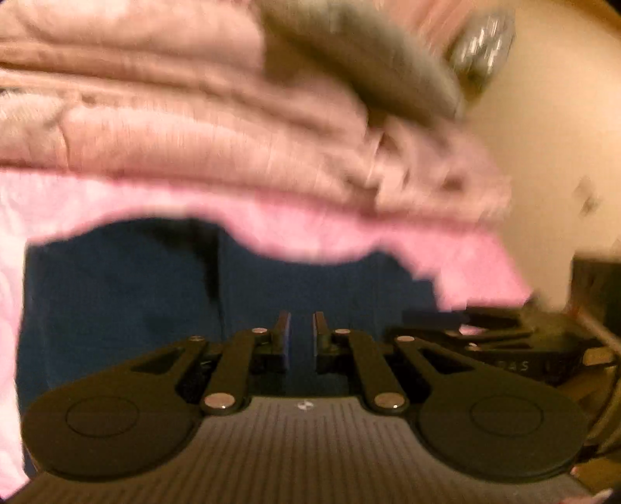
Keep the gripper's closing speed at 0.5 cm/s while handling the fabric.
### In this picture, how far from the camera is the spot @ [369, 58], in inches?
11.9 in

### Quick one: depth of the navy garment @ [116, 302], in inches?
7.1 in

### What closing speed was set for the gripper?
0.5 cm/s

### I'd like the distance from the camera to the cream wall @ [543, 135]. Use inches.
44.9 in

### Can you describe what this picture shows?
A black gripper is in front of a dark blue cloth item on a pink surface, with bunched-up pink bedding and a greyish object behind it and a cream wall to the right.

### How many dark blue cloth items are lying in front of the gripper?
There is one dark blue cloth item.

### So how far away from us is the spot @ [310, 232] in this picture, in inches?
14.0 in

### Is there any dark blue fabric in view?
Yes, there is.

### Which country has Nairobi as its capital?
Kenya

